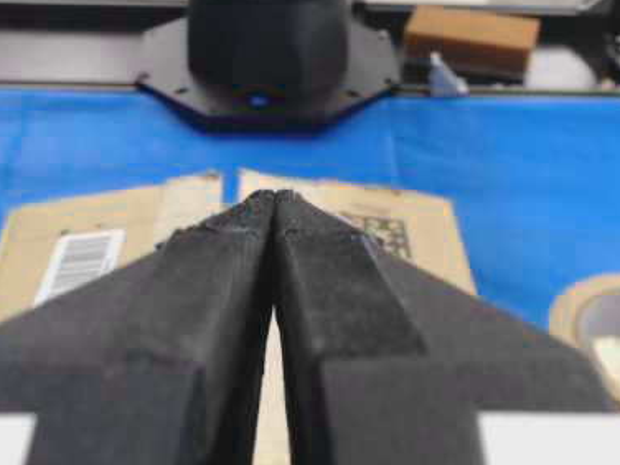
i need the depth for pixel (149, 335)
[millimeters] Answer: 82 millimeters
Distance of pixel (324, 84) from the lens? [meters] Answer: 0.784 meters
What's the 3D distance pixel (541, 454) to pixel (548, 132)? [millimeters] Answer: 731 millimeters
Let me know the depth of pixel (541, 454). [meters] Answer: 0.067 meters
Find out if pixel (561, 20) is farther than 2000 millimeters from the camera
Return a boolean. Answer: false
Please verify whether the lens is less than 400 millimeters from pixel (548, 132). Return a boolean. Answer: false
